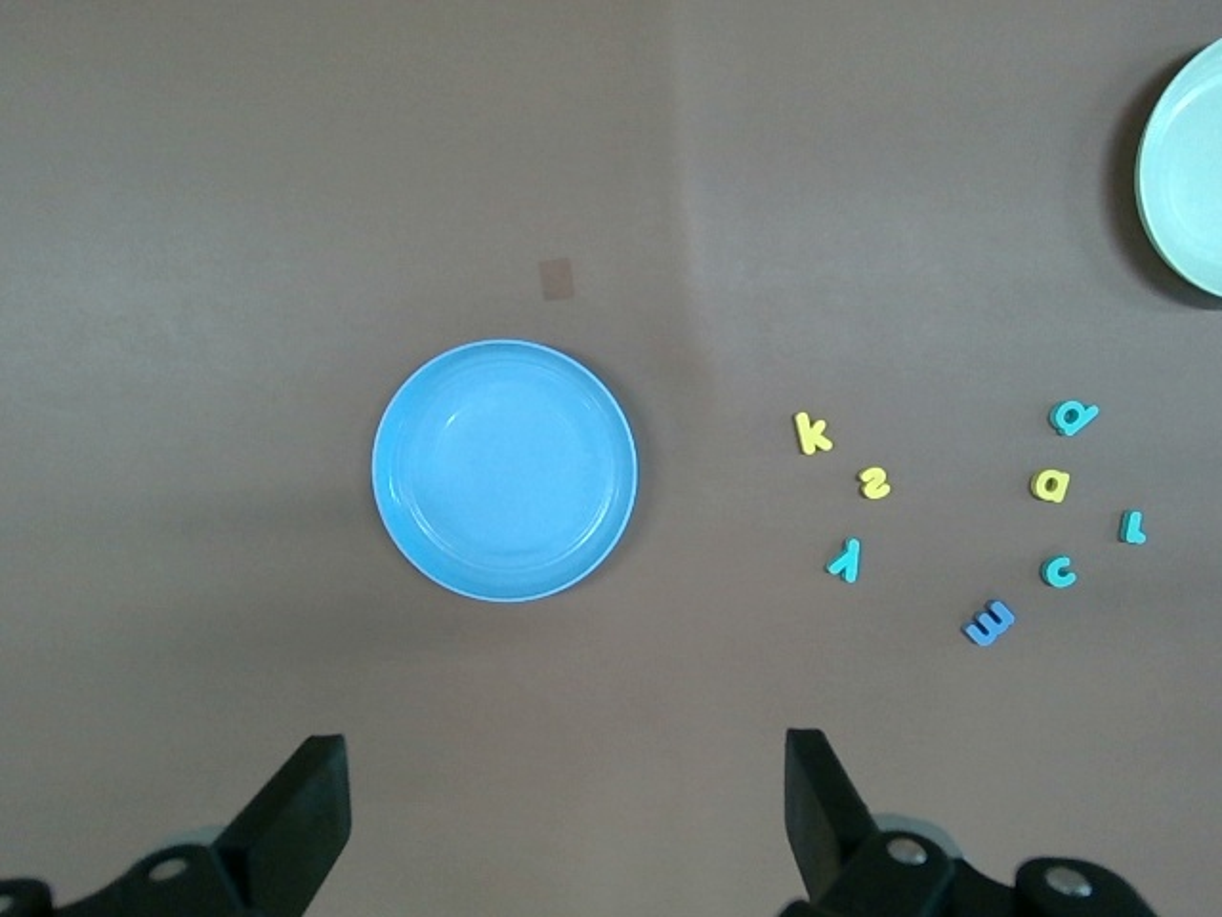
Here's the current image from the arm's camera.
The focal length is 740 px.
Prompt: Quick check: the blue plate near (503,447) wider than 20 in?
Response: No

